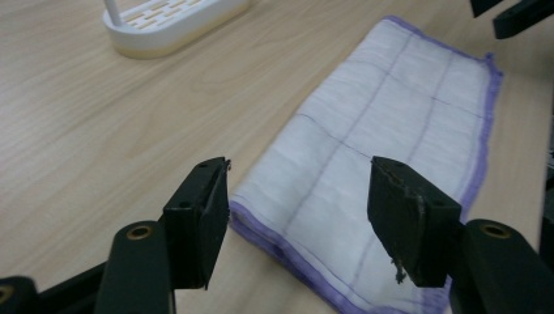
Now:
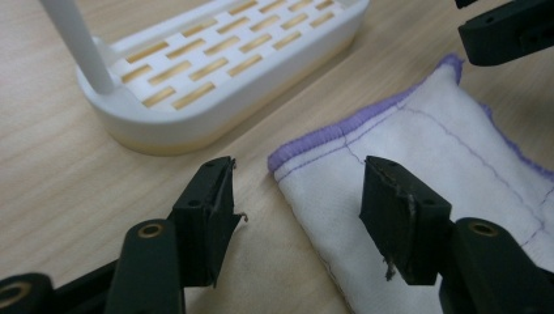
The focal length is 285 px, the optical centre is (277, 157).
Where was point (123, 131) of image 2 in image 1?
[123, 43]
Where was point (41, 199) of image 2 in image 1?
[87, 76]
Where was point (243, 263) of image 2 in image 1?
[186, 89]
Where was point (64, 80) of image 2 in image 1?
[88, 36]
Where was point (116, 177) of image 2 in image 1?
[122, 67]
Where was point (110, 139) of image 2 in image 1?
[116, 55]
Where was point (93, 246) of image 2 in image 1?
[115, 89]
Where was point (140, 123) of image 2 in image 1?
[131, 34]
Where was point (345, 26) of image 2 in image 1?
out of view
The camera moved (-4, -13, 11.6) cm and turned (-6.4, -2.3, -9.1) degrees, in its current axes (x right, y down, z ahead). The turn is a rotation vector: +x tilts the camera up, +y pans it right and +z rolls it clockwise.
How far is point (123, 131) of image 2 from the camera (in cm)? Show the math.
Match in image 1: (123, 43)
Lens distortion: small
Without the rotation = (123, 43) rotated by (6.4, 2.3, 9.1) degrees = (152, -16)
Disparity in y = -16 - 131 = -147 px
Pixels from centre = -16 - 157 = -173 px
Depth = (focal length · move down - pixels from centre · move ahead) / disparity = (285 · (-13) - (-173) · 11.6) / (-147) = (-3705 - (-2006.8)) / (-147) = -1698.2 / (-147) = 11.6 cm
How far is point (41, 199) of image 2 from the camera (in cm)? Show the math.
Match in image 1: (87, 76)
Lens distortion: small
Without the rotation = (87, 76) rotated by (6.4, 2.3, 9.1) degrees = (113, 14)
Disparity in y = 14 - 199 = -185 px
Pixels from centre = 14 - 157 = -143 px
Depth = (focal length · move down - pixels from centre · move ahead) / disparity = (285 · (-13) - (-143) · 11.6) / (-185) = (-3705 - (-1658.8)) / (-185) = -2046.2 / (-185) = 11.1 cm
